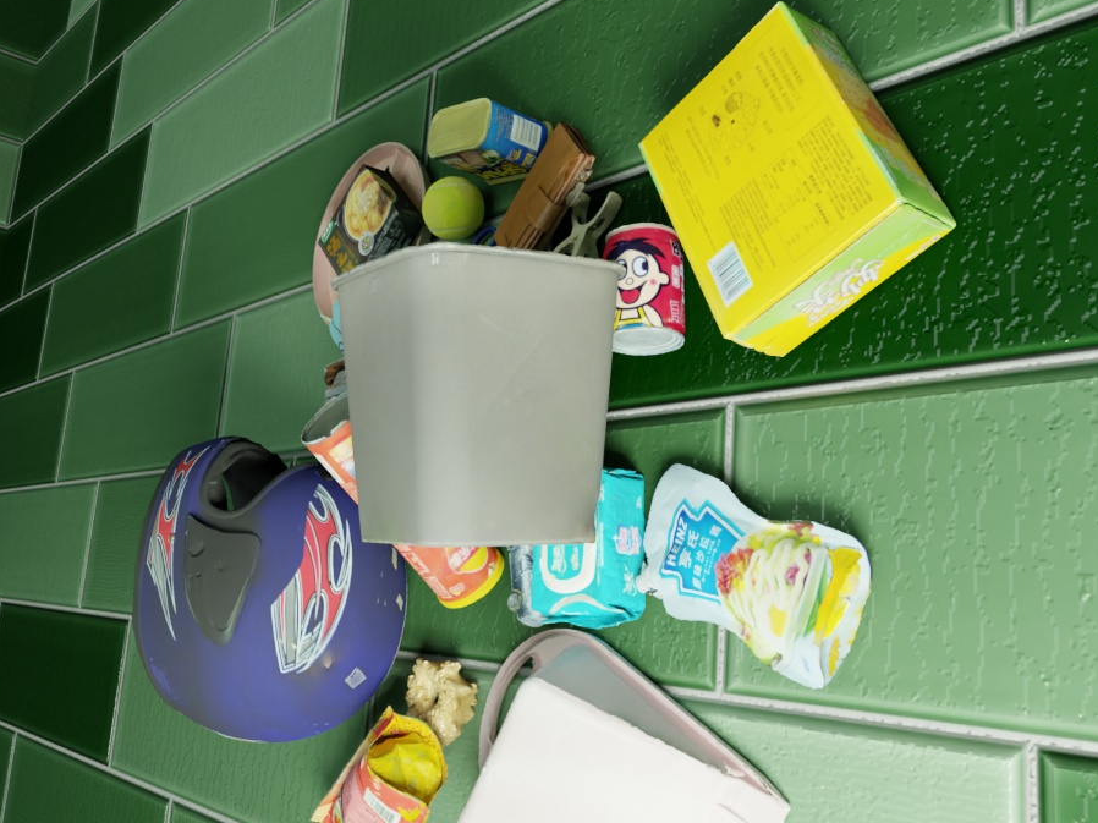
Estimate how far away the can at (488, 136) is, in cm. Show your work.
Opposite edges: (432, 116), (535, 159)
Physical size across the line of sight ≈ 11.2 cm
Apparent size = √((535 − 432)² + (159 − 116)²) = 112 px
Focal length ≈ 1120 px
Depth = focal length × physical size / apparent size = 1120 × 11.2 / 112 = 112.0 cm
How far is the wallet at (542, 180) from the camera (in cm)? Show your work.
Opposite edges: (574, 129), (507, 248)
Physical size across the line of sight ≈ 12.9 cm
Apparent size = √((574 − 507)² + (248 − 129)²) = 137 px
Depth = focal length × physical size / apparent size = 1120 × 12.9 / 137 = 105.5 cm
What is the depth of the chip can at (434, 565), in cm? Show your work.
Opposite edges: (317, 411), (486, 595)
Physical size across the line of sight ≈ 22.4 cm
Apparent size = √((486 − 317)² + (595 − 411)²) = 250 px
Depth = focal length × physical size / apparent size = 1120 × 22.4 / 250 = 100.4 cm
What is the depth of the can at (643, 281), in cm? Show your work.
Opposite edges: (639, 223), (653, 356)
Physical size across the line of sight ≈ 11.0 cm
Apparent size = √((653 − 639)² + (356 − 223)²) = 134 px
Depth = focal length × physical size / apparent size = 1120 × 11.0 / 134 = 91.9 cm
